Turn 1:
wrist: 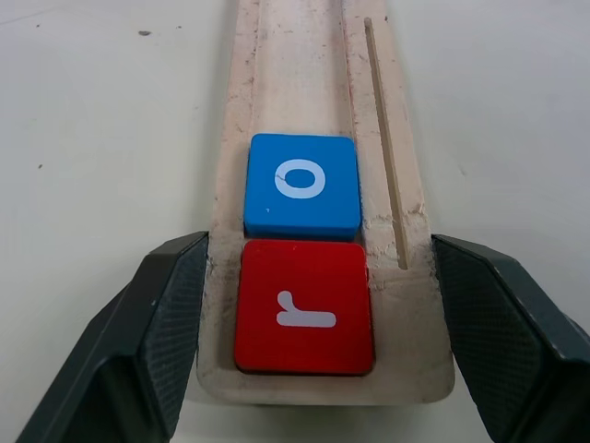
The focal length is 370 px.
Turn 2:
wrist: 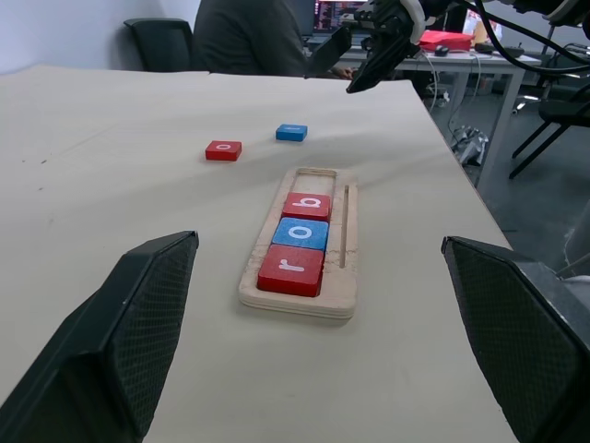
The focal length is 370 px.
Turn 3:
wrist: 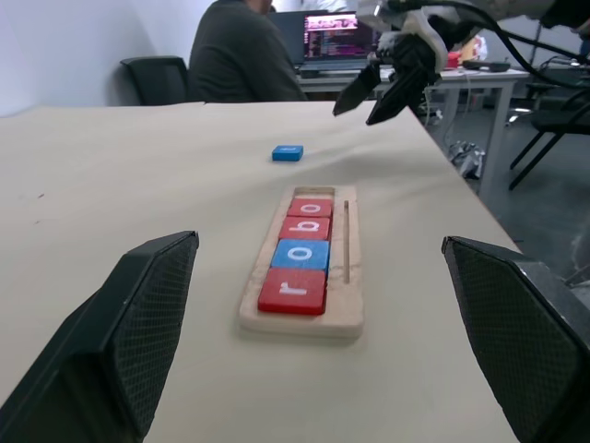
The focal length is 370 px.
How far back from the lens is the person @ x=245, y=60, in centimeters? It's roughly 97.3 cm from the lens.
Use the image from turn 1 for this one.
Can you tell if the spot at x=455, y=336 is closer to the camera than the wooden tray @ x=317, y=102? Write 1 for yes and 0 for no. 1
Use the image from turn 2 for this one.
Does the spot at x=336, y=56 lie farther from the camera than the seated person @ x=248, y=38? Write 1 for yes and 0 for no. 0
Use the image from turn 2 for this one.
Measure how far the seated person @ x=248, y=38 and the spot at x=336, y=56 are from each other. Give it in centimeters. Somewhere around 76.0 cm.
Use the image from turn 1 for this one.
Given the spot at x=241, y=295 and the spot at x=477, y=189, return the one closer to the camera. The spot at x=241, y=295 is closer.
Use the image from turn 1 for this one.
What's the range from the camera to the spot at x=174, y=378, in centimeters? The spot at x=174, y=378 sits about 7.1 cm away.
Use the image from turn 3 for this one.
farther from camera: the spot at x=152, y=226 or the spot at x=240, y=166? It's the spot at x=240, y=166.
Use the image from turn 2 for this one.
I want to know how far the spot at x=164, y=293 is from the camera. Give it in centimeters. Estimated at 7.7 cm.
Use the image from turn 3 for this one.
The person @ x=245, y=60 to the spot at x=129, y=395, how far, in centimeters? roughly 103.3 cm
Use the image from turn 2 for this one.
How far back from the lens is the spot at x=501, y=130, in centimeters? I'd estimate 139.9 cm.
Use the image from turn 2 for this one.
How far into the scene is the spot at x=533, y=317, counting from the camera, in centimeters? That's 6.5 cm.
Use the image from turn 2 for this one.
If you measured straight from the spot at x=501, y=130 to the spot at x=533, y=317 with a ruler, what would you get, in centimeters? About 158.9 cm apart.
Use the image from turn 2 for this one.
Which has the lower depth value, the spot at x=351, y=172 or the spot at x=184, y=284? The spot at x=184, y=284 is closer to the camera.
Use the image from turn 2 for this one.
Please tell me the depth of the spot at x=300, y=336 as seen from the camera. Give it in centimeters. I'd estimate 16.8 cm.
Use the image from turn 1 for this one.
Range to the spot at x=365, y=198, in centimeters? It's 10.9 cm away.
